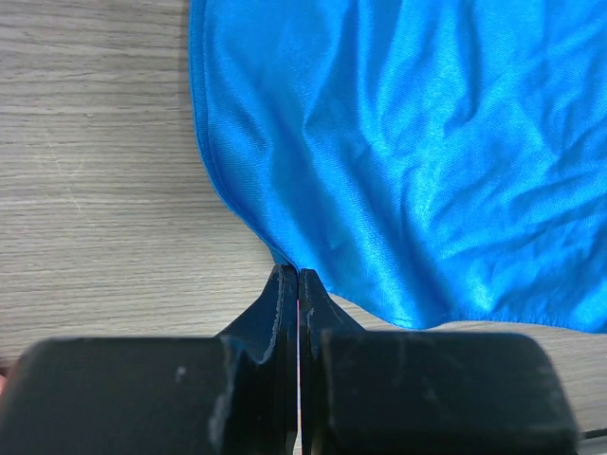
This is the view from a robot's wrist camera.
Estimate the distance between the camera and point x=481, y=94. Tell me briefly.
Roughly 16.8 centimetres.

From the camera, how far is point x=179, y=231? Tell me briefly.
Roughly 16.9 centimetres.

Of point x=416, y=274 and point x=140, y=187, which one is farther from the camera? Tell me briefly.
Point x=416, y=274 is the more distant one.

Which is nearest the camera out of point x=553, y=409 and point x=500, y=280? Tell me briefly.
Point x=553, y=409 is in front.

How far away from the viewer does point x=63, y=67 sit? Tell me briefly.
Around 13.2 centimetres.

What's the distance between point x=63, y=67 and point x=416, y=274? Tell me briefly.
Roughly 18.2 centimetres.

